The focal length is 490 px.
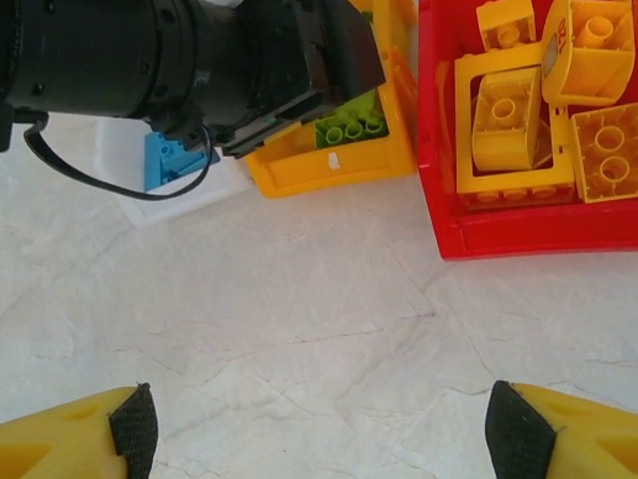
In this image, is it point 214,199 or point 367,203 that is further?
point 214,199

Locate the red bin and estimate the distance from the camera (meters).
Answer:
(442, 115), 0.280 meters

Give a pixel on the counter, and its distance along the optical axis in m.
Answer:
[319,325], 0.349 m

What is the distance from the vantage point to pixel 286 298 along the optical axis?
368mm

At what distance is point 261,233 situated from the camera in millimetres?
397

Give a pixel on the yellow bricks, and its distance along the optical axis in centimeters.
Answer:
[516,133], 27.3 centimeters

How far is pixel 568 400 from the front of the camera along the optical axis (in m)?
0.08

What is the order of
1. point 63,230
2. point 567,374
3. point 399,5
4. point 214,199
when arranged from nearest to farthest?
point 567,374 < point 399,5 < point 214,199 < point 63,230

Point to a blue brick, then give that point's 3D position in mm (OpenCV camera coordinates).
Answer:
(172, 157), at (-129, -72, 422)

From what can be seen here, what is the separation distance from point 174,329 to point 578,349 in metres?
0.30

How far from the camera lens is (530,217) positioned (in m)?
0.26

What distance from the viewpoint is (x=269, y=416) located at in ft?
1.14

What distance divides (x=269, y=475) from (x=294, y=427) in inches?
1.44

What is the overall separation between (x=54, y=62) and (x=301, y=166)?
203mm

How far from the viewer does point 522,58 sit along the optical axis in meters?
0.30

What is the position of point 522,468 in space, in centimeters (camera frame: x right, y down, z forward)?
(3.3, 3.7, 8.0)

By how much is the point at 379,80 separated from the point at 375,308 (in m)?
0.15

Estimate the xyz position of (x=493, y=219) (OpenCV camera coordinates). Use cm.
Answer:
(9.6, -1.1, 26.7)

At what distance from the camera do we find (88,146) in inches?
21.57

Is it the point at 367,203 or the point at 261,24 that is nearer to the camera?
the point at 261,24

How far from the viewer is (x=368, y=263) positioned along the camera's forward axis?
34.6cm
